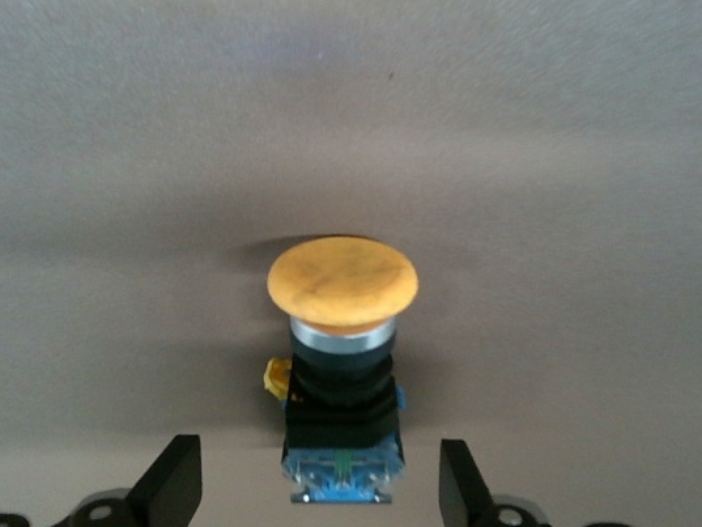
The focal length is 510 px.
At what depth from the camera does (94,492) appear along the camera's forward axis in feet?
0.61

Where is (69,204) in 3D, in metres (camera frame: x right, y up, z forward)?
(-0.077, 0.016, 0.139)

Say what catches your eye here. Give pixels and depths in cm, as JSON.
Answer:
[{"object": "button", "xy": [341, 372], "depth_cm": 12.9}]

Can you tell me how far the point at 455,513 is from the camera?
0.422ft

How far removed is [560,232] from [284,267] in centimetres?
7.9

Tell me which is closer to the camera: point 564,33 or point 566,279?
point 564,33

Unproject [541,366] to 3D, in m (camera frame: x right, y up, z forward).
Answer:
(0.063, -0.034, 0.164)

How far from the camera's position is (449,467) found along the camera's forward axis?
0.448 ft

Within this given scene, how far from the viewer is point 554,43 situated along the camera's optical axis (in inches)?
4.87

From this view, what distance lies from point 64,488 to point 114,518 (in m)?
0.10

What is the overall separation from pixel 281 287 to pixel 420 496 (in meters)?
0.12

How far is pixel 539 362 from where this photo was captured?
16.3 cm

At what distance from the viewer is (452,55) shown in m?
0.12

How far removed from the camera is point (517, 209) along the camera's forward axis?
0.464 feet

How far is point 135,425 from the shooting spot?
0.568ft

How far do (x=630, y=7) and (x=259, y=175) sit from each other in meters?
0.10

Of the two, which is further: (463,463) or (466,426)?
(466,426)

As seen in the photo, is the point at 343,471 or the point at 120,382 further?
the point at 120,382
